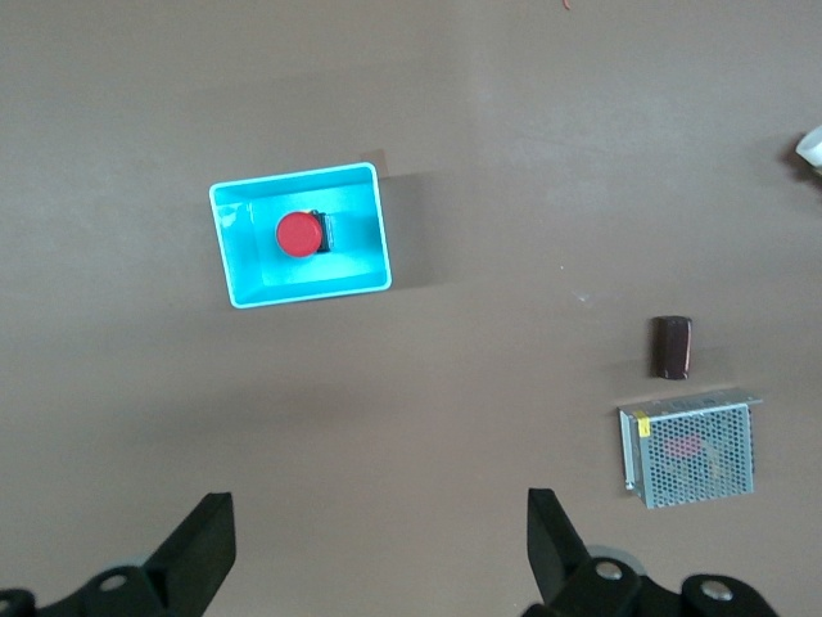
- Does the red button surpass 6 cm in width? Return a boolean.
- False
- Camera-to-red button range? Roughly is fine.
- 42 cm
